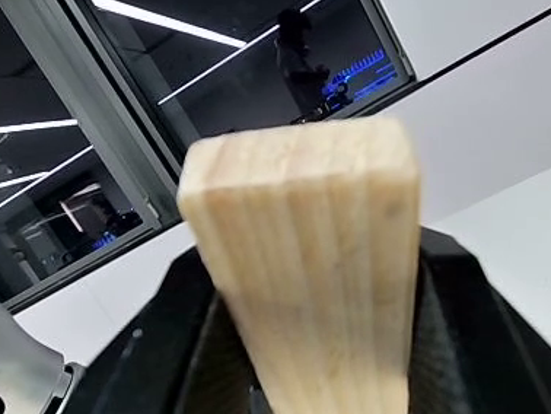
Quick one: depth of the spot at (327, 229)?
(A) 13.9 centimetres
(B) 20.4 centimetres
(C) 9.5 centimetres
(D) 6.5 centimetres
(D) 6.5 centimetres
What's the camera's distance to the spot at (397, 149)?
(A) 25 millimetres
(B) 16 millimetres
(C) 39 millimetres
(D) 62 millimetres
(D) 62 millimetres
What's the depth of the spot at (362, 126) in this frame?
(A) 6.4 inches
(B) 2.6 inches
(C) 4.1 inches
(B) 2.6 inches
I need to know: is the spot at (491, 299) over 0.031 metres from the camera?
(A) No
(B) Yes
(B) Yes
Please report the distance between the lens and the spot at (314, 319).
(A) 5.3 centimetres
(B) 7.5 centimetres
(B) 7.5 centimetres
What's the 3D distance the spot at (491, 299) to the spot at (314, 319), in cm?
2.9 centimetres
